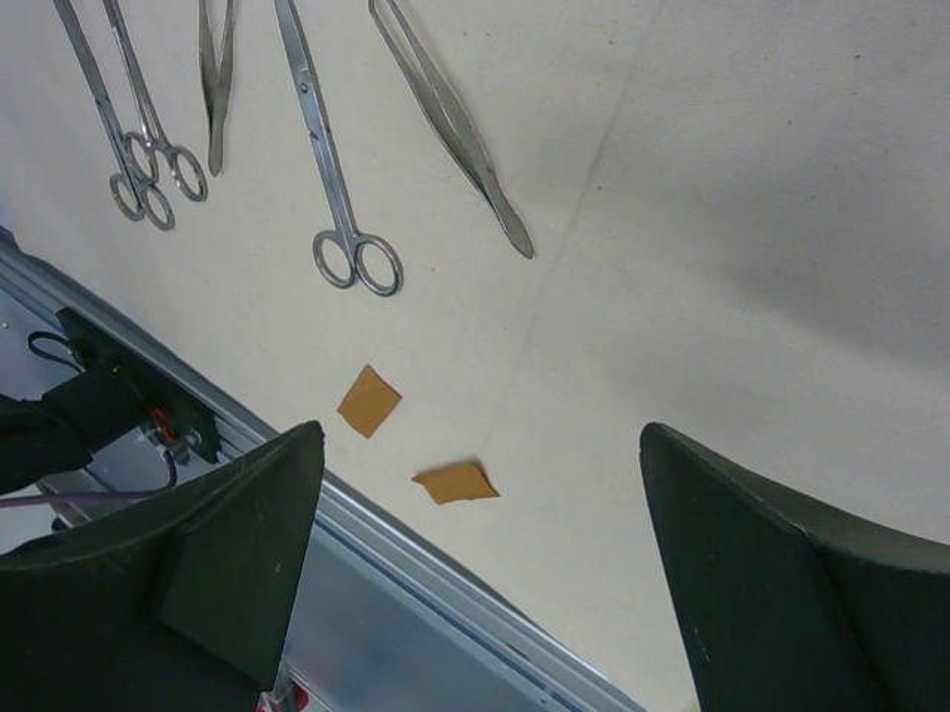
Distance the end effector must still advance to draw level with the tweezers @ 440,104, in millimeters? 106 millimeters
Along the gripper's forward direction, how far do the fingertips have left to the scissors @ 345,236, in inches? 5.0 inches
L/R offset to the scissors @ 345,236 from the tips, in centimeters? 6.1 centimeters left
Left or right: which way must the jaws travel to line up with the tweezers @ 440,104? left
